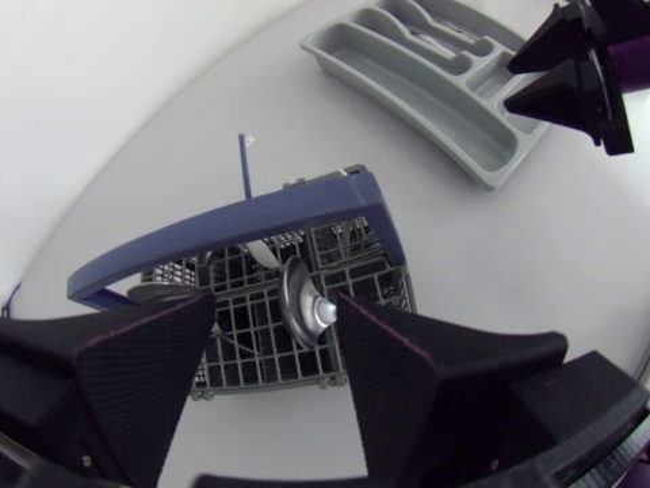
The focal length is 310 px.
Q1. Does the camera see point (264, 439) at a greater distance than the blue handle seen at (221, 232)? (yes/no)
A1. Yes

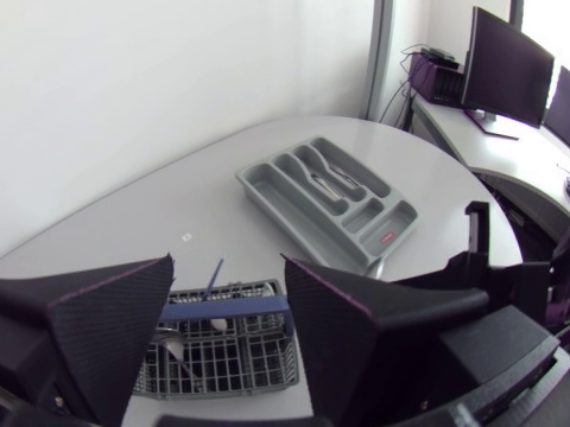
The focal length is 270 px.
Q2. Does the camera see point (460, 136) at a greater distance than point (151, 58)? (yes/no)
A2. Yes

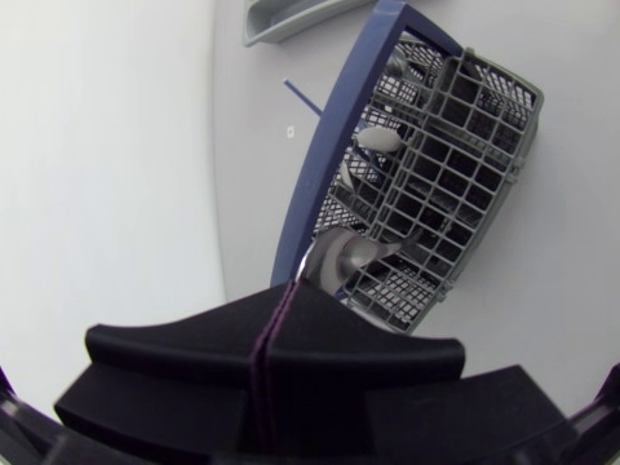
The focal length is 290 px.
Q3. Does the camera see point (288, 230) at a greater distance than point (82, 101)? (yes/no)
A3. No

